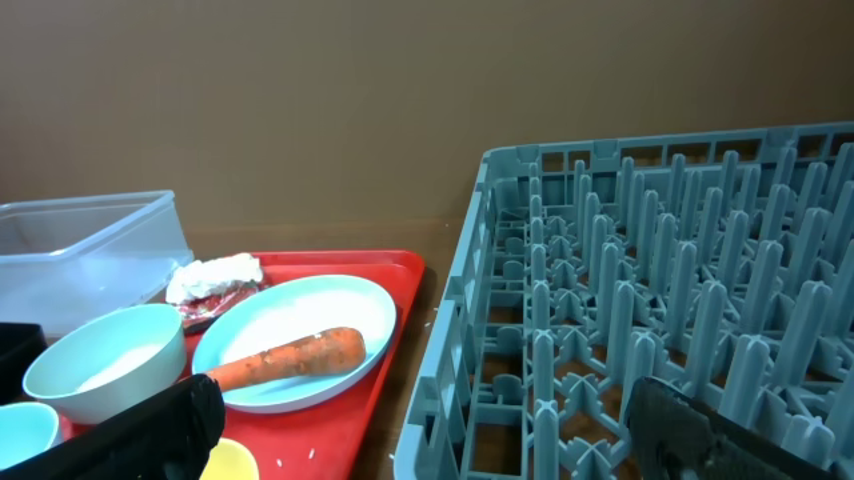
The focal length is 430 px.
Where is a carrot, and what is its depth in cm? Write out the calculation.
Pixel: (288, 360)
Opposite edges: (207, 371), (365, 346)
Apparent size = √((365 - 207)² + (371 - 346)²) = 160 px
True size ≈ 12.1 cm
Depth = focal length · true size / apparent size = 430 · 12.1 / 160 = 32.5 cm
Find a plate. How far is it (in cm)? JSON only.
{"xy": [300, 320], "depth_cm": 43.9}
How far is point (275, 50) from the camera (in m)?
0.575
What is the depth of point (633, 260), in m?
0.441
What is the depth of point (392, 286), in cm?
48.0
